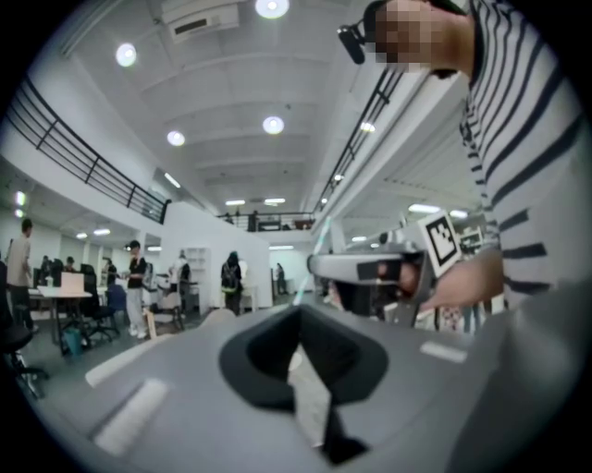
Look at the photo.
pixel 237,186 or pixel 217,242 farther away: Pixel 237,186.
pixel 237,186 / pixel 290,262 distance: 5.03 m.
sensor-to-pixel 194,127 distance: 3.46 m.
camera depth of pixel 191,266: 3.51 m.
